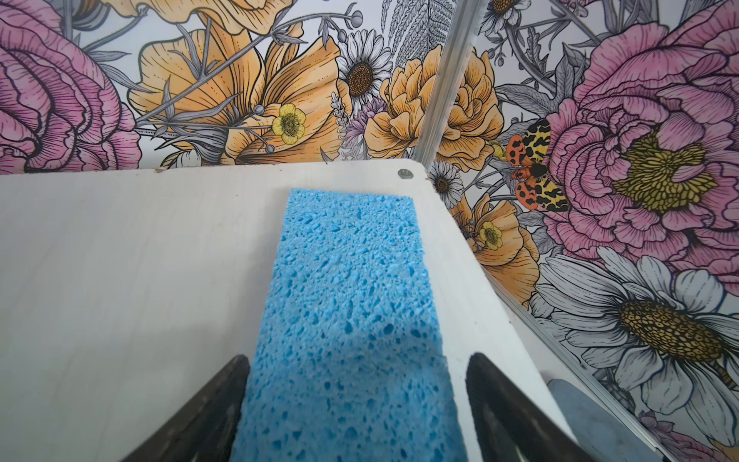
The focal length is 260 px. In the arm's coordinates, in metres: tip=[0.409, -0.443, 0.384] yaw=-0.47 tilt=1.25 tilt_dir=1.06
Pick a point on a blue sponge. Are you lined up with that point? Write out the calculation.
Blue sponge: pixel (350, 395)
Where the gripper would land, going straight down: (357, 375)
Gap right in the image: about -0.003 m
Gap up in the image: about -0.006 m
Image right, in the arm's axes = (cos(yaw), sin(yaw)) = (cos(-0.47), sin(-0.47)) = (0.892, -0.453)
Image up, in the arm's axes = (-sin(yaw), cos(yaw)) = (0.453, 0.892)
Move = gap right * image right + gap up * image up = -0.003 * (0.892, -0.453) + (-0.006) * (0.453, 0.892) = (-0.005, -0.004) m
Goal = tip + move = (0.409, -0.443) + (-0.005, -0.004) = (0.404, -0.447) m
Length of the move = sqrt((-0.005)^2 + (-0.004)^2) = 0.006 m
Lined up (within 0.02 m)? 0.006 < 0.02, so yes
